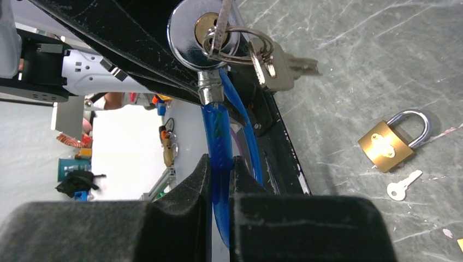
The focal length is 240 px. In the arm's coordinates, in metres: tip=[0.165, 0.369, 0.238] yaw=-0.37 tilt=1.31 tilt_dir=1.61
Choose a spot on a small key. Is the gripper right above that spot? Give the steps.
Small key: at (396, 188)
Spot straight below the gripper: (387, 169)
Gap right in the image ~ 0.002 m
Gap up in the image ~ -0.021 m
Image right, in the arm's axes = (cos(yaw), sin(yaw)) = (cos(-0.37), sin(-0.37)) = (0.932, -0.362)
Image up, in the arm's axes = (-sin(yaw), cos(yaw)) = (0.362, 0.932)
Move = gap right * image right + gap up * image up = 0.002 * (0.932, -0.362) + (-0.021) * (0.362, 0.932) = (-0.006, -0.020) m
New position = tip + move = (0.165, 0.369) + (-0.006, -0.020) = (0.159, 0.349) m
Length of the move = sqrt((-0.006)**2 + (-0.020)**2) = 0.021 m
Lined up (within 0.02 m)? 0.021 >= 0.02, so no
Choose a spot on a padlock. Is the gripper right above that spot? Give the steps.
Padlock: at (388, 151)
Spot straight below the gripper: (387, 169)
Gap right in the image ~ 0.005 m
Gap up in the image ~ 0.019 m
Image right, in the arm's axes = (cos(yaw), sin(yaw)) = (cos(-0.37), sin(-0.37)) = (0.932, -0.362)
Image up, in the arm's axes = (-sin(yaw), cos(yaw)) = (0.362, 0.932)
Move = gap right * image right + gap up * image up = 0.005 * (0.932, -0.362) + 0.019 * (0.362, 0.932) = (0.012, 0.016) m
New position = tip + move = (0.165, 0.369) + (0.012, 0.016) = (0.177, 0.385) m
Length of the move = sqrt(0.012**2 + 0.016**2) = 0.02000 m
Lined up (within 0.02 m)? 0.02000 >= 0.02, so no
